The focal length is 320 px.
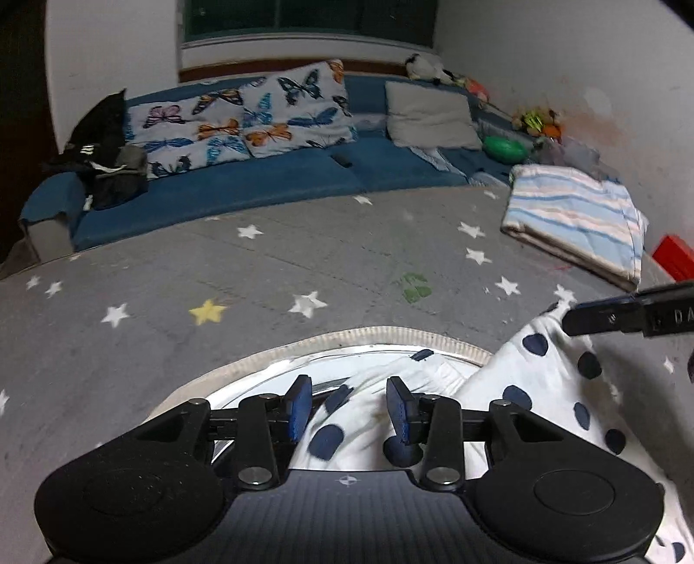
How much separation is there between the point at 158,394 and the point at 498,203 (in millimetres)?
438

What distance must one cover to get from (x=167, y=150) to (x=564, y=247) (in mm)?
1501

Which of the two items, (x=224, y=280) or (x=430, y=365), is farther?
(x=224, y=280)

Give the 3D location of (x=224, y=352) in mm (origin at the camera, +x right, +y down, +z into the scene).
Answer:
(-79, 31, 195)

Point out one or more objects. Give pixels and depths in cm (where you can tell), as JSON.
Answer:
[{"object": "blue sofa", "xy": [260, 182], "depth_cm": 113.0}, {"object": "red box", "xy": [673, 256]}]

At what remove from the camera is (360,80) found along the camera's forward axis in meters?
1.501

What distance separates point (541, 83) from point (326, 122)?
56.21 inches

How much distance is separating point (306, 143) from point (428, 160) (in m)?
0.602

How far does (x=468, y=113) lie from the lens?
1710 millimetres

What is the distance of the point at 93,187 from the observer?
0.905 m

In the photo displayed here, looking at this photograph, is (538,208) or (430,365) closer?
(430,365)

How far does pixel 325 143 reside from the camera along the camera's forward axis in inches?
58.30

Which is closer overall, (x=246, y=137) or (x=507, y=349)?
(x=507, y=349)

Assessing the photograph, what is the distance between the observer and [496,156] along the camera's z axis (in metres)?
1.548

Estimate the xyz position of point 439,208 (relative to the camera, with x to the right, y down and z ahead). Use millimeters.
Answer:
(107, -112, 358)

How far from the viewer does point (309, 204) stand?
0.340 meters

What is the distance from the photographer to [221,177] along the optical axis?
114.9 centimetres

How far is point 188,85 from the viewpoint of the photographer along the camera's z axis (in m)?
1.192
